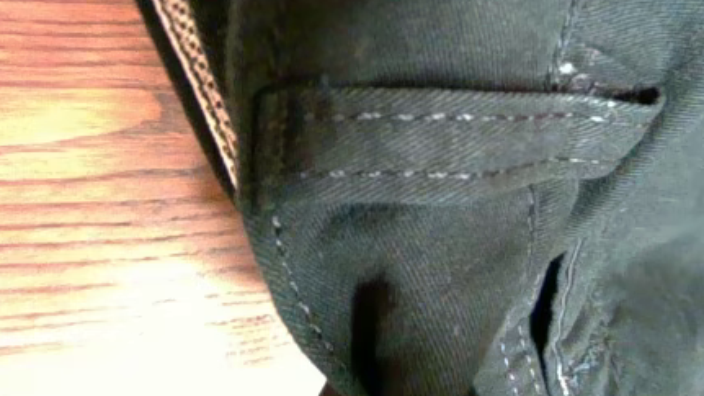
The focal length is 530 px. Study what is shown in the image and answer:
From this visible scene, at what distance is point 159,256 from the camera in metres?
0.179

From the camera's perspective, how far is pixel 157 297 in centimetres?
18.5

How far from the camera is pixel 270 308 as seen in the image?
0.196m

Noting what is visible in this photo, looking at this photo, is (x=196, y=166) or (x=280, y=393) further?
(x=280, y=393)

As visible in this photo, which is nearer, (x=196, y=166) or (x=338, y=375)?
(x=338, y=375)

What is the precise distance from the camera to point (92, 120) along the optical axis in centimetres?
15.8

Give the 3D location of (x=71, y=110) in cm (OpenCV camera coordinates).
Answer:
(-7.9, -2.5, 15.6)

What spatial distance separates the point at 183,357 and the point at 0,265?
0.064m

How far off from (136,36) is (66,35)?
17mm

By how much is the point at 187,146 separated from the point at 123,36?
3.5 centimetres

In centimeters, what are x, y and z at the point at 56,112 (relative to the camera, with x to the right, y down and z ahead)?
(-8.3, -2.4, 15.5)

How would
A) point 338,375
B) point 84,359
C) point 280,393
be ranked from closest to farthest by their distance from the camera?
point 338,375 → point 84,359 → point 280,393

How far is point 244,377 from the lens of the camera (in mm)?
206

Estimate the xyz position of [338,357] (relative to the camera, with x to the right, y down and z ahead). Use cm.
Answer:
(-0.2, 2.3, 8.0)

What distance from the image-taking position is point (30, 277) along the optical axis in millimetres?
174

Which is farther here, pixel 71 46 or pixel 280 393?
pixel 280 393

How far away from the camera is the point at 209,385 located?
0.669 ft

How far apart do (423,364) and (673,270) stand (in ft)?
0.629

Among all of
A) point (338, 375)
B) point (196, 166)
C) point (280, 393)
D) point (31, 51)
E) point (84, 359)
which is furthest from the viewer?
point (280, 393)

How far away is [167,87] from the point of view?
0.519 ft

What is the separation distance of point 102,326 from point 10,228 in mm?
43

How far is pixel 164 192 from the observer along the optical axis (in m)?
0.171

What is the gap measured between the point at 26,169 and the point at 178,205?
4.2 cm
